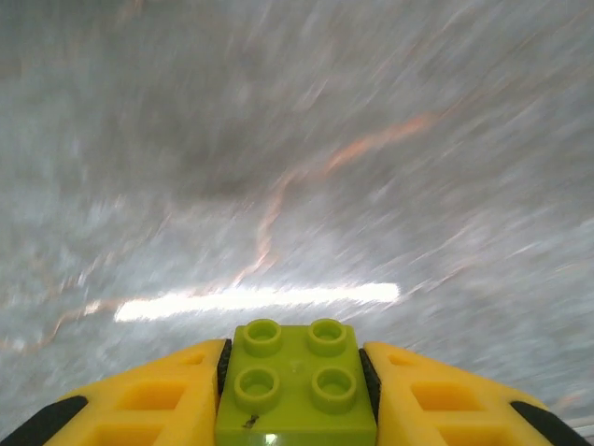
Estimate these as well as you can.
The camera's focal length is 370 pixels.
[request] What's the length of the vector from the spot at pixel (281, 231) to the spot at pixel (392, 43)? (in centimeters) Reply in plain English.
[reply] Straight-line distance, the spot at pixel (281, 231) to the spot at pixel (392, 43): 9.9 cm.
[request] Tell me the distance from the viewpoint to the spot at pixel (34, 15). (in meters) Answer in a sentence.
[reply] From where the picture was taken, the spot at pixel (34, 15) is about 0.134 m away.
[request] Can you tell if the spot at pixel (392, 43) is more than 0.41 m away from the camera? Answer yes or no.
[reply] No
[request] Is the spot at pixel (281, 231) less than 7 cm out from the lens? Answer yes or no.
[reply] No
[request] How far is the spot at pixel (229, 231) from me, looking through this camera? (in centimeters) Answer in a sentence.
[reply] The spot at pixel (229, 231) is at a depth of 16.9 cm.
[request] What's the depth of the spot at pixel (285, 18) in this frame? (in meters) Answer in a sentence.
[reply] The camera is separated from the spot at pixel (285, 18) by 0.153 m.
